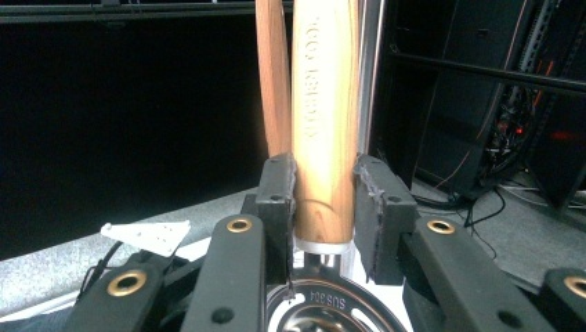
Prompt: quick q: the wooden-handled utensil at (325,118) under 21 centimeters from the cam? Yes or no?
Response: yes

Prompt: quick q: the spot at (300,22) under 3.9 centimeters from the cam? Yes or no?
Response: no

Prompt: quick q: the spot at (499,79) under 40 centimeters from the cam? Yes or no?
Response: no

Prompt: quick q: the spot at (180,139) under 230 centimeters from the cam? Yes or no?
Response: yes

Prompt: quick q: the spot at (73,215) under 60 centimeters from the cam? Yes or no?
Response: no

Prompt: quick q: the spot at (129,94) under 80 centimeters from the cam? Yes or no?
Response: no

